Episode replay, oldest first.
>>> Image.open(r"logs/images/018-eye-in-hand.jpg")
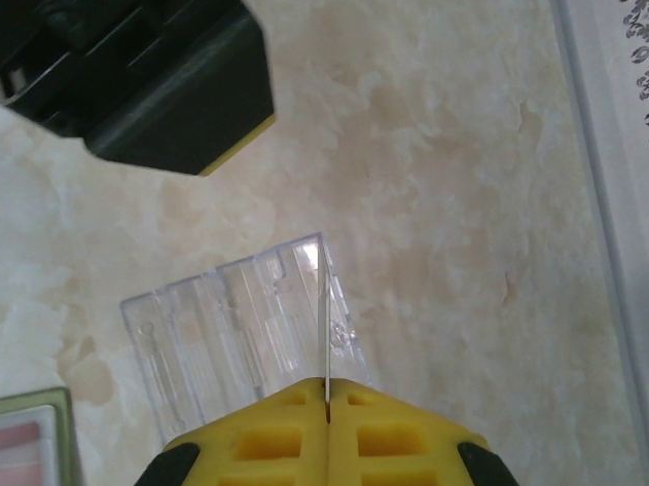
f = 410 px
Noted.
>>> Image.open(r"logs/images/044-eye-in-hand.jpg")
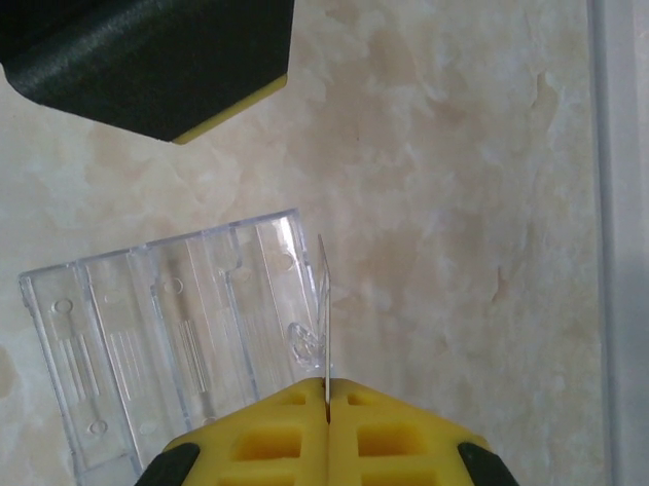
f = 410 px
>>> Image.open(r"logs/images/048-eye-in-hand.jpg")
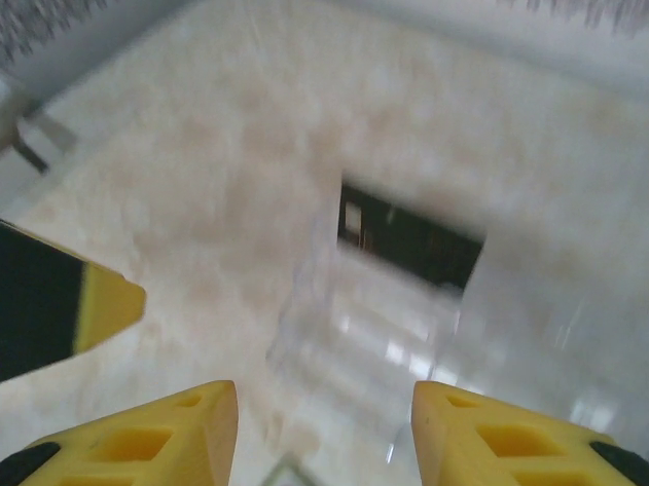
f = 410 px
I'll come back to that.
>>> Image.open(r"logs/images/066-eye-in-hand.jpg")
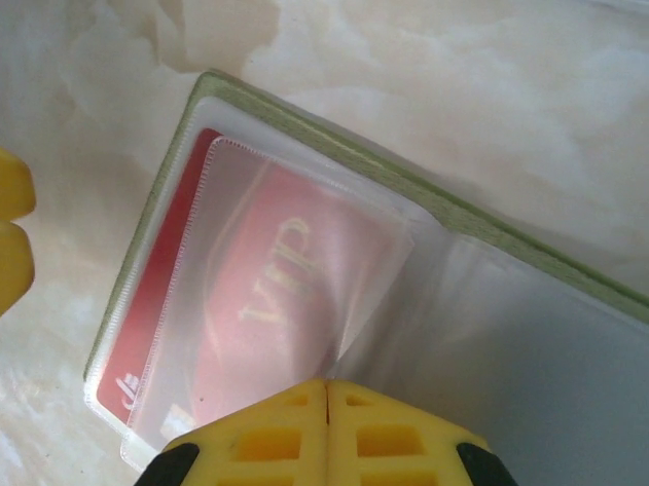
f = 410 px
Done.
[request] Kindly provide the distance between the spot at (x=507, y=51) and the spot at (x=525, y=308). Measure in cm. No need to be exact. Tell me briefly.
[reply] About 5 centimetres, straight-line.
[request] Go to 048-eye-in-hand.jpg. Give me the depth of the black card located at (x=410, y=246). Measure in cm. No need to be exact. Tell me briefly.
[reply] Roughly 23 centimetres.
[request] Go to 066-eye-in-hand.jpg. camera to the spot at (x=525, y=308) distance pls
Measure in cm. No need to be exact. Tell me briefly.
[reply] Roughly 9 centimetres from the viewpoint.
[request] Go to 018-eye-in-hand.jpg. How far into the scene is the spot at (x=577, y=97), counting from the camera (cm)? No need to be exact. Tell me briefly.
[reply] Roughly 40 centimetres.
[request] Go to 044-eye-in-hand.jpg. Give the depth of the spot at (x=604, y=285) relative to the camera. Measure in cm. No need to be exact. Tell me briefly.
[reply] Around 35 centimetres.
